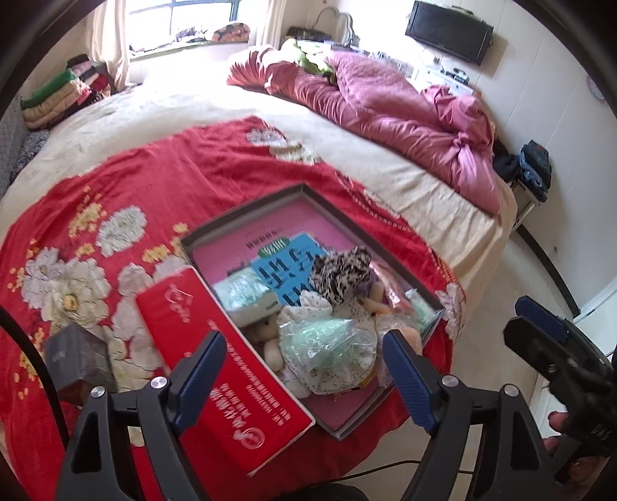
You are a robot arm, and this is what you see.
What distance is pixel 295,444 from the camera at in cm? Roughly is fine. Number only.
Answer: 20
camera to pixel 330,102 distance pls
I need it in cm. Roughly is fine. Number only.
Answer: 65
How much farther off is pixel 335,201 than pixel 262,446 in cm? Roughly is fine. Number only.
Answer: 28
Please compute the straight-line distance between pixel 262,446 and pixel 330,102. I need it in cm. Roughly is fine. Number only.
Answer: 87
